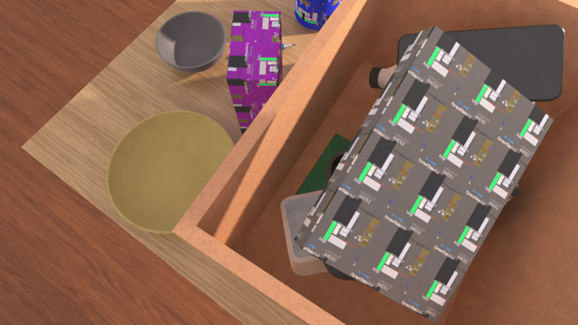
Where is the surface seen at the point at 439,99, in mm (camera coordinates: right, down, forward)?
(120, -50, 282)

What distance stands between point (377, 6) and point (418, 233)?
0.311 m

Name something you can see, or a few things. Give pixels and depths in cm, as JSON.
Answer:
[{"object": "box", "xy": [254, 62], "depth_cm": 40.2}, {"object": "bowl", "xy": [191, 41], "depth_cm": 59.9}, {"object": "book", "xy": [425, 176], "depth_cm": 28.5}]

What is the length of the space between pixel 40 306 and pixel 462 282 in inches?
56.86

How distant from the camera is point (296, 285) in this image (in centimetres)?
46.3

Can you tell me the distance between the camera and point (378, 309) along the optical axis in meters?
0.453

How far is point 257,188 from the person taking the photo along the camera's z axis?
15.40 inches

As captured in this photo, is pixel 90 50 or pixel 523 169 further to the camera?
pixel 90 50

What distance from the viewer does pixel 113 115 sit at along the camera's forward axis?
554mm

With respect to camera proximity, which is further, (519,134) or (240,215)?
(240,215)

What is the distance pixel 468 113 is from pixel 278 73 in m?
0.202

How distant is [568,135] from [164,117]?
1.713ft

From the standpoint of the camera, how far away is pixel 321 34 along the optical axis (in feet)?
1.110

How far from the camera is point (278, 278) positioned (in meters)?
0.466

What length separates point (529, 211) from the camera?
0.401 meters

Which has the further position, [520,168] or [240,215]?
[240,215]

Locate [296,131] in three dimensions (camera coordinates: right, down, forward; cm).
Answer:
(0.9, -3.6, 41.6)

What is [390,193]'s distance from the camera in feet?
0.920
